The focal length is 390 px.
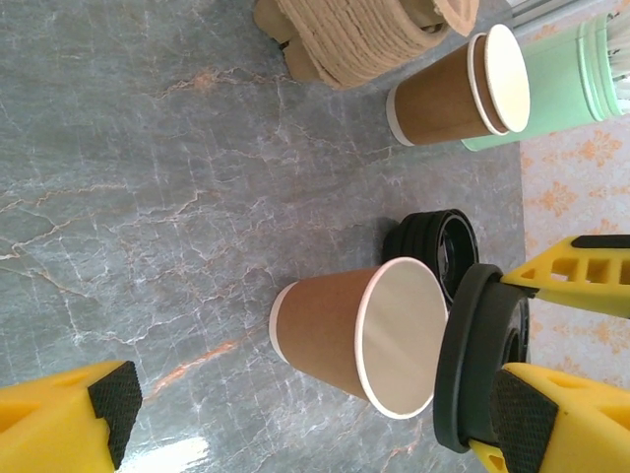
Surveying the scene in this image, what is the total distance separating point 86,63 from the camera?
198 mm

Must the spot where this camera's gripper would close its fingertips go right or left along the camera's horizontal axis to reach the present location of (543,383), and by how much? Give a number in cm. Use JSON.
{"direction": "right", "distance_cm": 4.6}

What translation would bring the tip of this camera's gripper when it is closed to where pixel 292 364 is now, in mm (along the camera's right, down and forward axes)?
(-13, 49, 161)

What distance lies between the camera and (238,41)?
0.264 meters

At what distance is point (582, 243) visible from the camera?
0.548 feet

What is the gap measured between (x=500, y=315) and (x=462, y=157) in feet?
1.204

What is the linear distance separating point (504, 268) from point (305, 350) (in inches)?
16.73

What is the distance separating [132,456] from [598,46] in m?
0.492

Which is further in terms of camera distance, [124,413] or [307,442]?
[307,442]

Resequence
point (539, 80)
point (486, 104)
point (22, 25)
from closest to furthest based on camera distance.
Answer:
point (22, 25)
point (486, 104)
point (539, 80)

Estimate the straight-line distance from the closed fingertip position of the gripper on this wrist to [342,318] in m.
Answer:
0.109

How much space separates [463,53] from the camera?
312 mm

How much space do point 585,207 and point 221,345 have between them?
62.7 cm

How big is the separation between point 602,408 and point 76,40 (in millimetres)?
251

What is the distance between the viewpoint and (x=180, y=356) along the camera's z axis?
0.221 metres

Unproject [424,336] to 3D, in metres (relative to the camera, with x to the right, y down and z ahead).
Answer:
(0.072, 0.062, 0.243)

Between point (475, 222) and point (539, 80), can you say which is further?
point (475, 222)

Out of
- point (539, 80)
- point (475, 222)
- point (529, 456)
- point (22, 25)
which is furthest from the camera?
point (475, 222)

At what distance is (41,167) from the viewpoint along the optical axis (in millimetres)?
182

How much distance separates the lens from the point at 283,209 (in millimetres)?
281

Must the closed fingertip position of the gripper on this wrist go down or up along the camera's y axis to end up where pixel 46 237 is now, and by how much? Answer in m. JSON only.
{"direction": "up", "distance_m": 0.034}

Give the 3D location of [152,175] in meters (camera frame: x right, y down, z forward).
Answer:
(-0.089, -0.035, 0.217)

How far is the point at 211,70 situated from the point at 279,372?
8.11 inches

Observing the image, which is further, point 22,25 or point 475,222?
point 475,222

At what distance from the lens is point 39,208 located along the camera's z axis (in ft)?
0.591

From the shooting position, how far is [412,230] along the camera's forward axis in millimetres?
330

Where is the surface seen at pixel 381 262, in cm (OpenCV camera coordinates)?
(6.5, 2.3, 35.3)
